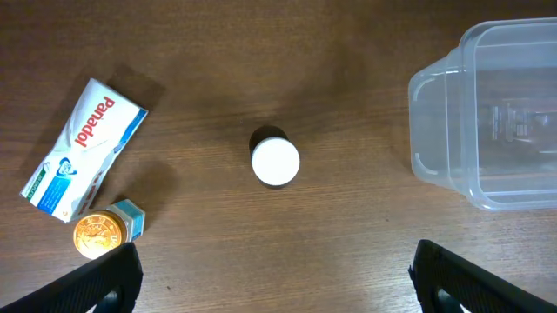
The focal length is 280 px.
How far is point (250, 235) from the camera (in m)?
0.287
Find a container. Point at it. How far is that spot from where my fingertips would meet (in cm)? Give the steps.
Where the fingertips would meet: pixel (277, 257), depth ~ 9.5 cm
Container: pixel (463, 131), depth ~ 19.9 cm
Forward = object depth - fingertip depth = 19.9 - 9.5 = 10.4 cm
Right of the fingertips ~ 13.1 cm
Down from the fingertips ~ -5.2 cm
Straight-line distance = sqrt(forward**2 + right**2 + down**2) = sqrt(10.4**2 + 13.1**2 + (-5.2)**2) = 17.5 cm
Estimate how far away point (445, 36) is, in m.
0.295
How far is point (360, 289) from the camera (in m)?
0.296
